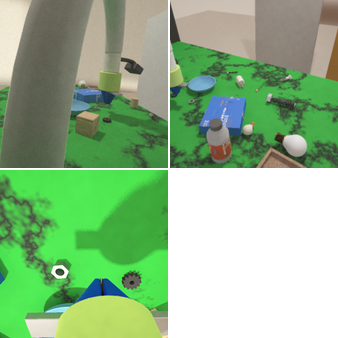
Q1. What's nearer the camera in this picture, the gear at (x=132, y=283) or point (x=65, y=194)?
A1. point (x=65, y=194)

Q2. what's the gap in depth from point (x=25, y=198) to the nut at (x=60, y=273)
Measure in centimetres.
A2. 3.7

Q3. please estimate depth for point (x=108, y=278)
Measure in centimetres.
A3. 18.5

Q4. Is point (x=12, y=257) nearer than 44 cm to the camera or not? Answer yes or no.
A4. yes

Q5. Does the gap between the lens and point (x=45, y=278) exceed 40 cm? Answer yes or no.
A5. no

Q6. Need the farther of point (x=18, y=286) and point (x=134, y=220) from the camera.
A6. point (x=18, y=286)

